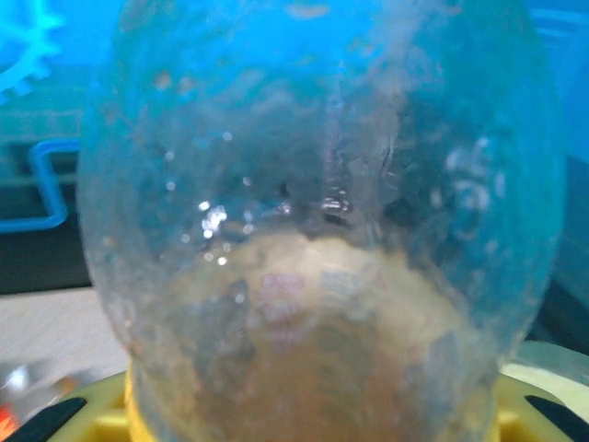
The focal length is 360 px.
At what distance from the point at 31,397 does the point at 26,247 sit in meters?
0.257

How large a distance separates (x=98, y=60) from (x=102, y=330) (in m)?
0.430

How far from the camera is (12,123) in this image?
20.22 inches

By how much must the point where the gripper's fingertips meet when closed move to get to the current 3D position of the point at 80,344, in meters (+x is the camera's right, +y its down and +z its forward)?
(-0.356, 0.163, 0.494)

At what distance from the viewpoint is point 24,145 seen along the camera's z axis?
1.749 feet

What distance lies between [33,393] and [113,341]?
12.2 centimetres

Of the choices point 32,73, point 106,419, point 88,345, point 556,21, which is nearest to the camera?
point 106,419

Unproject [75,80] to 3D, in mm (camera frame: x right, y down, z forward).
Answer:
(-310, -203, 503)

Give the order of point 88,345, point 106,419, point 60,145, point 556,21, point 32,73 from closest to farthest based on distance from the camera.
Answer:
point 106,419
point 556,21
point 32,73
point 60,145
point 88,345

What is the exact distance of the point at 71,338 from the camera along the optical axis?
596 millimetres

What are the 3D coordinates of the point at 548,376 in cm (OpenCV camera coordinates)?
(17.8, 10.7, 25.2)

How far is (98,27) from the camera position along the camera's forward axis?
0.475 meters

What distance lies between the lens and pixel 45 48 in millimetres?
474

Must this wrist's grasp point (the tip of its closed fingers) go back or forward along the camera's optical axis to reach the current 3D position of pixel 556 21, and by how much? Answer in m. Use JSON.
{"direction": "forward", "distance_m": 0.225}

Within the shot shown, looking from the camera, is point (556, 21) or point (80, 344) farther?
point (80, 344)

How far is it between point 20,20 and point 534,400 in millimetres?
624

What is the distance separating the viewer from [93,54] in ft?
1.613

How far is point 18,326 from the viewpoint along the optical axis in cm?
60.7

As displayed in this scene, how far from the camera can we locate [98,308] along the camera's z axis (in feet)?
2.130

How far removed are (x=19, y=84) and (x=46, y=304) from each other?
0.381m

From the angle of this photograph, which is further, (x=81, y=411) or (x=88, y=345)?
(x=88, y=345)

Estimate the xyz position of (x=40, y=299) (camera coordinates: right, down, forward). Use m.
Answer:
(-0.469, 0.138, 0.656)

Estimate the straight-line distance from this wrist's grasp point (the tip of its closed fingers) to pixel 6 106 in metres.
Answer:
0.609

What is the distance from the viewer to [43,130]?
0.528 m

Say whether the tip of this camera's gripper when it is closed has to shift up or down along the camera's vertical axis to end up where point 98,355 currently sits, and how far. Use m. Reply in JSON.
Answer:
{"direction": "down", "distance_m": 0.176}

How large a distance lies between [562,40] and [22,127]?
0.665 m

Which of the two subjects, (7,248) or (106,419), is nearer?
(106,419)
